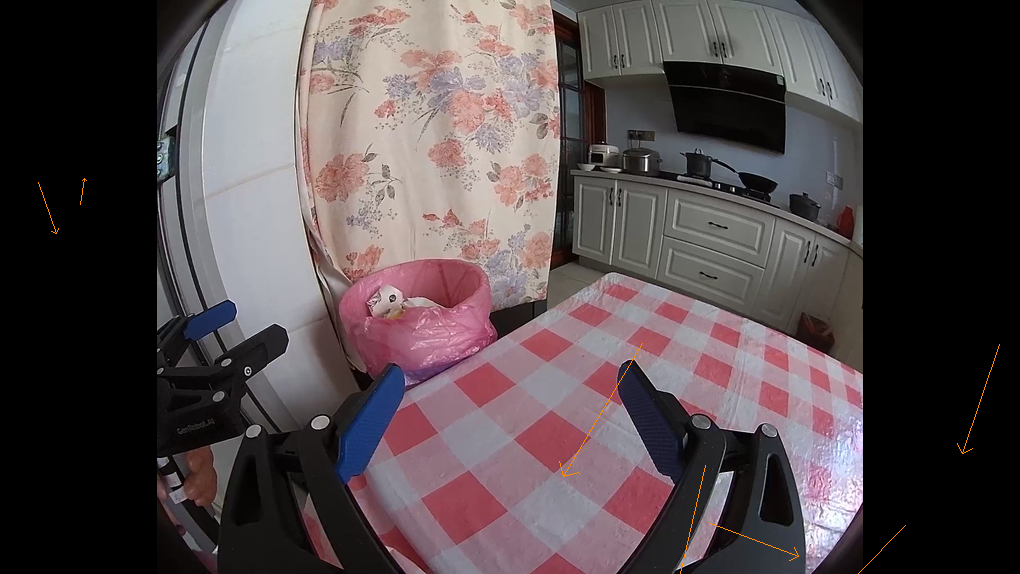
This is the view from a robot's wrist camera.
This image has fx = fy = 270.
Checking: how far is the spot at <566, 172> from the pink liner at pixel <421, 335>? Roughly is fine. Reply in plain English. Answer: 223 cm
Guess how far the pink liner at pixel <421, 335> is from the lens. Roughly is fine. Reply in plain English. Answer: I'd estimate 30 cm.
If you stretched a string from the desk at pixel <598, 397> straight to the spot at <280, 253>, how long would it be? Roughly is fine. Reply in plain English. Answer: It's about 55 cm.
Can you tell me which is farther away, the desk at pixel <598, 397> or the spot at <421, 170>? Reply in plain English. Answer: The spot at <421, 170> lies farther out.
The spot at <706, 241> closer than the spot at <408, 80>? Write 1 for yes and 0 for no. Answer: 0
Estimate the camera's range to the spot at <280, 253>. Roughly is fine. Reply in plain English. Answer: Roughly 35 cm.
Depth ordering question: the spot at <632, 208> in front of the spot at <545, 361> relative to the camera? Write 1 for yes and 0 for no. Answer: 0
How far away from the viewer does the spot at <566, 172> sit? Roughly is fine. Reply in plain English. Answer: Its depth is about 216 cm.
